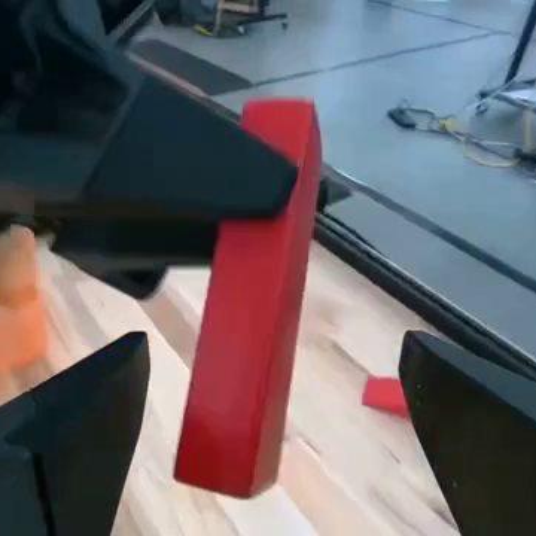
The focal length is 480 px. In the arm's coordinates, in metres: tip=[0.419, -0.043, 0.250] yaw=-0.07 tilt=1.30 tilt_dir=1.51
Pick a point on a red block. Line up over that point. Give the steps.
Red block: pixel (235, 410)
Spot straight below the gripper: (276, 355)
Error right in the picture ~ -0.008 m
Error up in the picture ~ -0.024 m
Picture right, in the arm's axes = (cos(yaw), sin(yaw)) = (cos(-0.07), sin(-0.07)) = (0.998, -0.070)
Picture up, in the arm's axes = (-sin(yaw), cos(yaw)) = (0.070, 0.998)
Move = error right * picture right + error up * picture up = -0.008 * (0.998, -0.070) + (-0.024) * (0.070, 0.998) = (-0.010, -0.023) m
New position = tip + move = (0.419, -0.043) + (-0.010, -0.023) = (0.409, -0.066) m
Length of the move = sqrt((-0.010)**2 + (-0.023)**2) = 0.025 m
Already lined up (within 0.02 m)? 0.025 >= 0.02, so no
